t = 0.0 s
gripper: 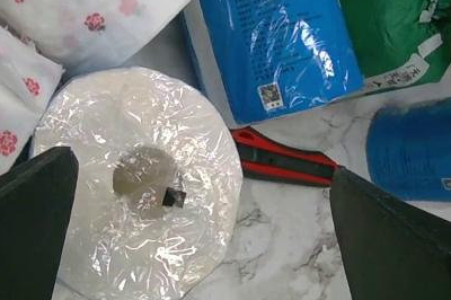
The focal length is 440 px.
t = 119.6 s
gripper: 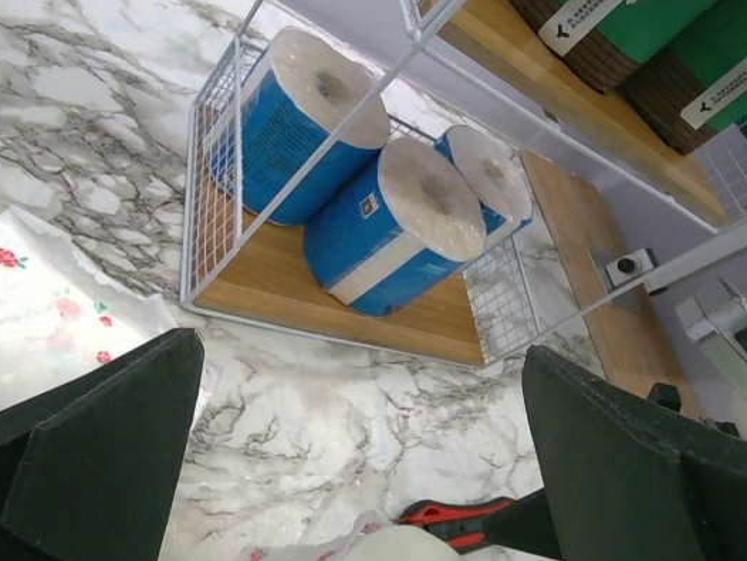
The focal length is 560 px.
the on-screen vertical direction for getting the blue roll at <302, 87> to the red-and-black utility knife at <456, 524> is down
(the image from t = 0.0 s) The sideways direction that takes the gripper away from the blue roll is left.
